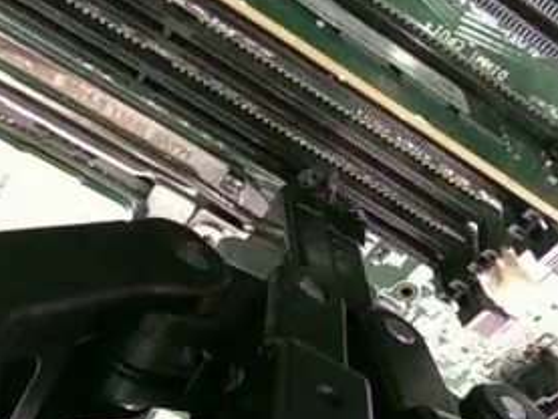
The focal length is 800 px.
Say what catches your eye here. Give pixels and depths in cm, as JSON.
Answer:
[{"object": "cpu", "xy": [23, 182], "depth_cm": 15.8}]

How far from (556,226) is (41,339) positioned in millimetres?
98

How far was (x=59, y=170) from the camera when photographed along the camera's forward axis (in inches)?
6.18

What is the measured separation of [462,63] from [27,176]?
0.282 ft

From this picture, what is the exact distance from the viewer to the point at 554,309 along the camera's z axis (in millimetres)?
177

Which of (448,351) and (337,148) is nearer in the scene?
(337,148)

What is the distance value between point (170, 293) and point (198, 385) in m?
0.02

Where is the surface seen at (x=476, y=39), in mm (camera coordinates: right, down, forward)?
(35, -30, 145)

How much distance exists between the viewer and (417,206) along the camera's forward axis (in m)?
0.16

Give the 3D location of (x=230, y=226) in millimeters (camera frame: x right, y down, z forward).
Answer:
(-10, 4, 165)

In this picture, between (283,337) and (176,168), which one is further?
(176,168)

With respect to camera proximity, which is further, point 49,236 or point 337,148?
point 337,148

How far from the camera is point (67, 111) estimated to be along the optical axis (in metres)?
0.16

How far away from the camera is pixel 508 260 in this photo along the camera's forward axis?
0.500 feet

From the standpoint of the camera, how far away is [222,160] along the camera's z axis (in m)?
0.16

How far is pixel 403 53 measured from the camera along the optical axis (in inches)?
5.67

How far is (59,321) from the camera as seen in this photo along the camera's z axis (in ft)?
0.30
